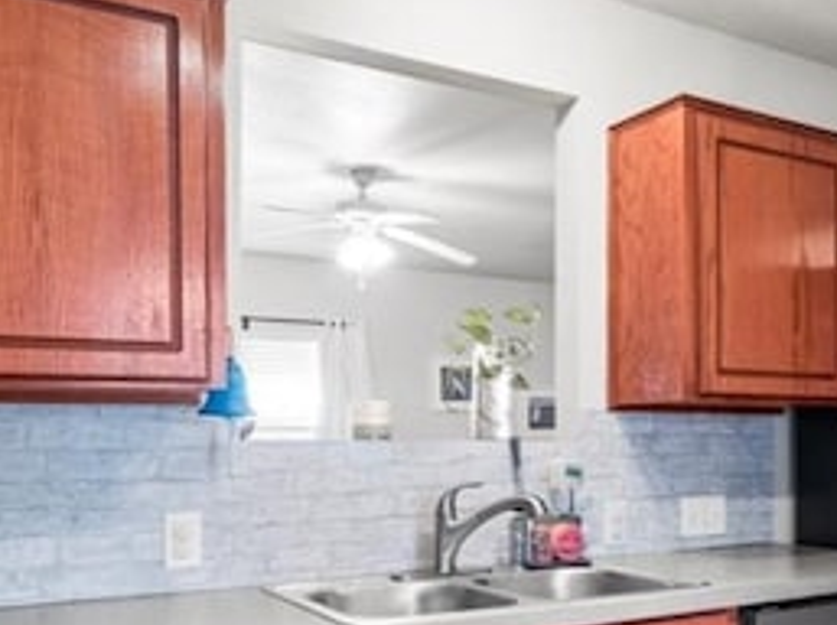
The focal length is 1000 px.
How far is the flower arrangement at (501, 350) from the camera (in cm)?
265.2
